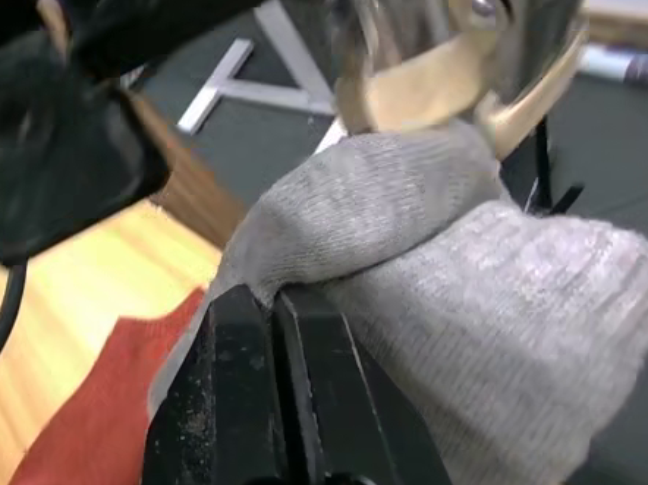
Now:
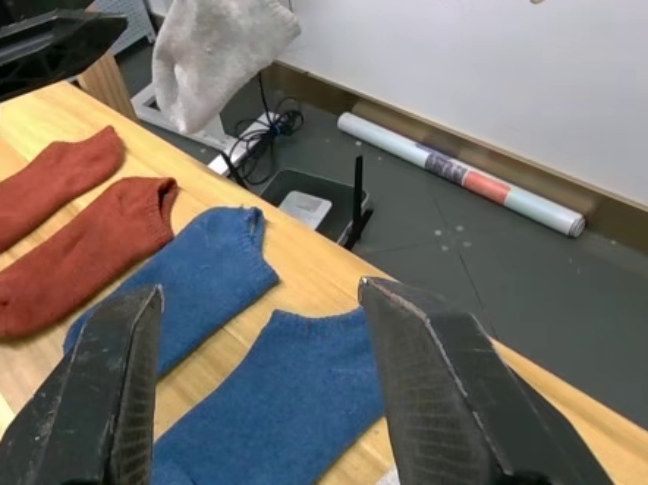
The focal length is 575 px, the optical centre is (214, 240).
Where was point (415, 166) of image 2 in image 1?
[608, 82]
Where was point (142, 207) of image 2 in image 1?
hidden
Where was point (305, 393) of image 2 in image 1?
out of view
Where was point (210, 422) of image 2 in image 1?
out of view
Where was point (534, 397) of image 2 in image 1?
on the gripper
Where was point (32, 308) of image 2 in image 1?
out of view
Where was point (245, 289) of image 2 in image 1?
out of view
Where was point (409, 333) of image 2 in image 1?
on the gripper
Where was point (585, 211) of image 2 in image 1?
out of view
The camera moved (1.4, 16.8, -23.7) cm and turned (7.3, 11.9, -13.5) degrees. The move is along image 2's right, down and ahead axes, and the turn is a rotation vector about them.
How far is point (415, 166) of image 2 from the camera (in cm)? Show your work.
In image 1: (608, 82)
Lens distortion: small
Corrected for the turn = (608, 82) rotated by (-7.3, -11.9, 13.5) degrees = (462, 242)
Parallax in y = 242 - 166 = 76 px
Pixels from centre = 242 - 240 = 2 px
Depth = (focal length * move down - pixels from centre * move ahead) / parallax = (575 * 16.8 - 2 * (-23.7)) / 76 = (9660 - (-47.4)) / 76 = 9707.4 / 76 = 127.7 cm
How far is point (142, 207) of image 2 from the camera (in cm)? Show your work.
In image 1: hidden, so can't triangulate
Depth ≈ 49.3 cm
